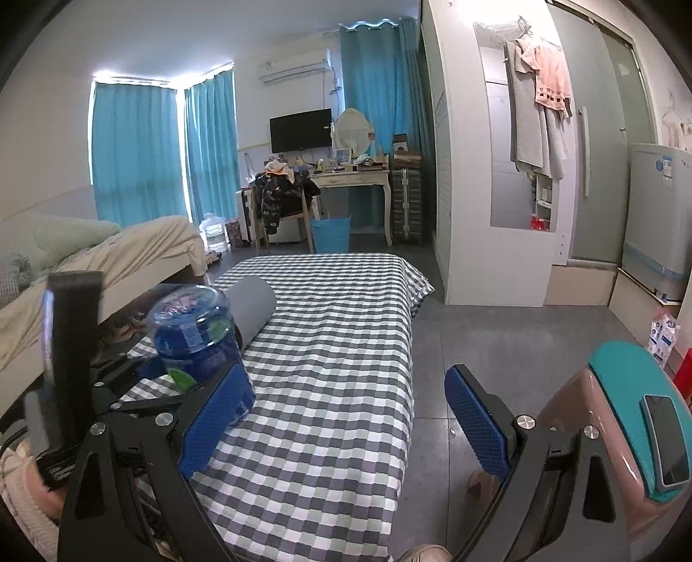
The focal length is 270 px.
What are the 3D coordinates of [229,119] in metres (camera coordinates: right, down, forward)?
(-1.507, -2.222, 2.690)

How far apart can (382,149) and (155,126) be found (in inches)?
114.80

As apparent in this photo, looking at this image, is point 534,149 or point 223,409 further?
point 534,149

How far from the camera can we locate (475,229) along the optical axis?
1163mm

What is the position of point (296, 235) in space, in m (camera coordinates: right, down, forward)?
(-0.513, -0.571, 2.701)

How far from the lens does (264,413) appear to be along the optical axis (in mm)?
220

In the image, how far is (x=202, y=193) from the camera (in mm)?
3219

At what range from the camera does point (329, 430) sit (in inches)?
7.93

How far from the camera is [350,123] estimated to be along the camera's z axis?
233.9 cm

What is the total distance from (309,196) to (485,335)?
1.702 meters

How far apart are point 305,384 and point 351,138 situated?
270.8 cm

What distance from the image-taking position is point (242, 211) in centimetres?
270.2

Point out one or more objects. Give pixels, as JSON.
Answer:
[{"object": "bed", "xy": [85, 250]}]

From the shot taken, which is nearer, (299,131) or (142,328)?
(142,328)

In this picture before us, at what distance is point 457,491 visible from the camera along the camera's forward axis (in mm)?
497

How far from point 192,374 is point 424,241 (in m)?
2.463

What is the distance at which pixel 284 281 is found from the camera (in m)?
0.505

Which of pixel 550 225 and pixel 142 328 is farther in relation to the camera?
pixel 142 328
